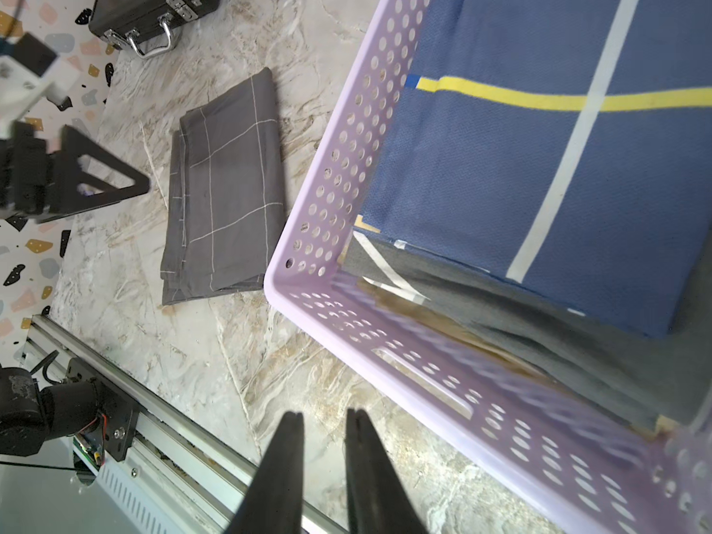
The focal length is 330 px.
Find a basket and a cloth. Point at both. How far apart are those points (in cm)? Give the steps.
Basket: pixel (706, 482), depth ≈ 14.0 cm
Cloth: pixel (227, 215), depth ≈ 41.0 cm
Offset across the image ≈ 31.3 cm
Depth offset = 41.0 - 14.0 = 27.0 cm
Straight-line distance = √(offset across the image² + depth offset²) = √(31.3² + 27.0²) = 41.3 cm
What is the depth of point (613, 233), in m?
0.160
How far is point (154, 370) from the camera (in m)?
0.435
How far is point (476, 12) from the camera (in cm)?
22.0
